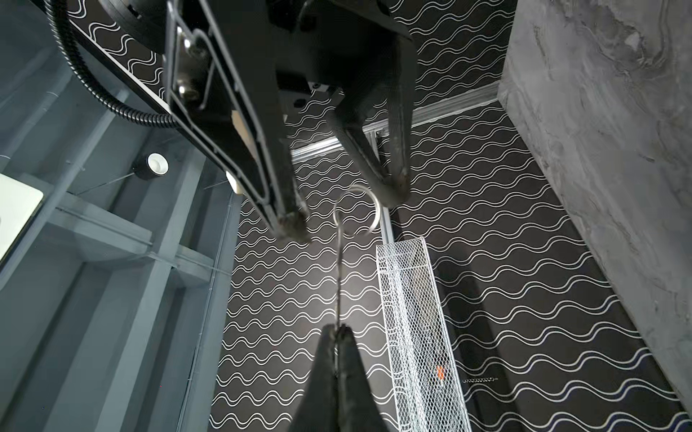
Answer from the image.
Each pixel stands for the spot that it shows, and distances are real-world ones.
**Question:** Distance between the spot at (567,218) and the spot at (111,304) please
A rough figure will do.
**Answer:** 103 inches

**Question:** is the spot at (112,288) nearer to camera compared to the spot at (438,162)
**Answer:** nope

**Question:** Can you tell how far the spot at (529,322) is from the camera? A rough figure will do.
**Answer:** 20 inches

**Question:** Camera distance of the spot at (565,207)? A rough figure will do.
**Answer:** 21 inches

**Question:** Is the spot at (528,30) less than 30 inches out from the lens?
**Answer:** yep

